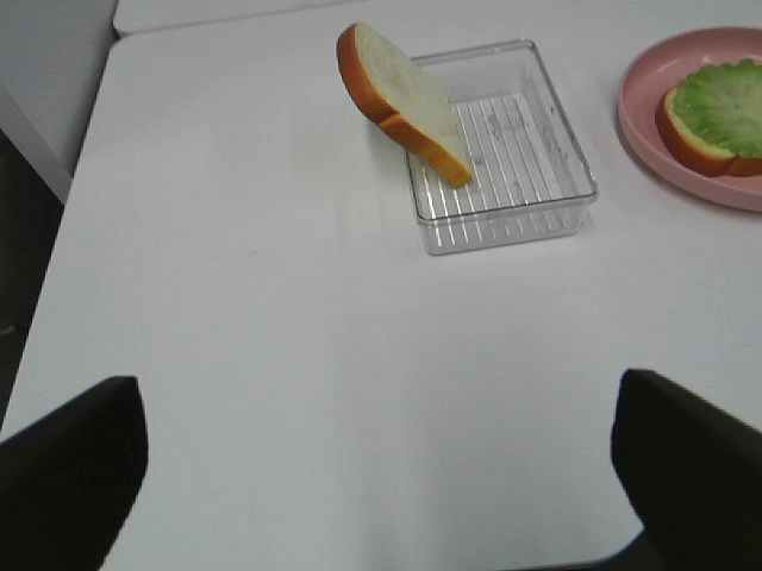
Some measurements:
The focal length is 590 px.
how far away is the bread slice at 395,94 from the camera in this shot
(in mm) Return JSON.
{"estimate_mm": 443}

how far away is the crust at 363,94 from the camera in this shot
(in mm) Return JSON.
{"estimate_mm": 422}

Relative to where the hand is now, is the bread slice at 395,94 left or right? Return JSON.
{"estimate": "right"}

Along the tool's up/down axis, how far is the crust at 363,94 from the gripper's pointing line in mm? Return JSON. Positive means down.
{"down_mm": -33}

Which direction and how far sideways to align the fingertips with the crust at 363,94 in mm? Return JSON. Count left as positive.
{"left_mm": 6}

